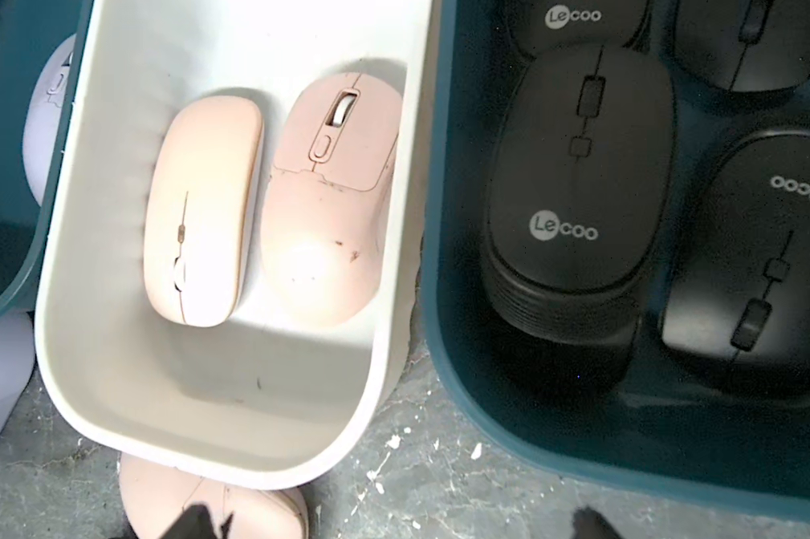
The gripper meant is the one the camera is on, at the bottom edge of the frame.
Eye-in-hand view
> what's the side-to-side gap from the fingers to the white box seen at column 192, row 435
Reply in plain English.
From here, 8.5 cm left.
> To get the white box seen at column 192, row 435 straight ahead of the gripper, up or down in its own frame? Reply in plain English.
The gripper should go down.
